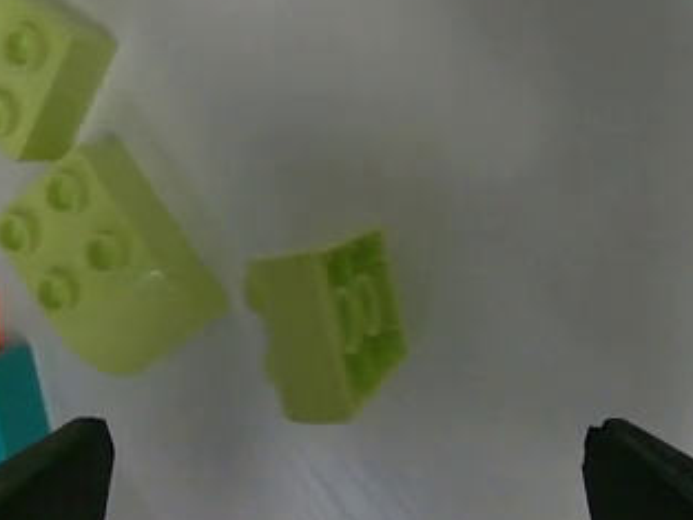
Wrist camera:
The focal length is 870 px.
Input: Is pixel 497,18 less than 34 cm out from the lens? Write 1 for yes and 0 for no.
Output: 1
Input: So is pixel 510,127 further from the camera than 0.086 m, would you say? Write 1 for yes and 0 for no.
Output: 1
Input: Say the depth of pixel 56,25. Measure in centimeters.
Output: 19.0 cm
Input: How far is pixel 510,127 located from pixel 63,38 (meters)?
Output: 0.097 m
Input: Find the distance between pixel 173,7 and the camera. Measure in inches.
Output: 7.9 in
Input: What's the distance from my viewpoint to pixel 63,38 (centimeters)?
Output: 18.9 cm
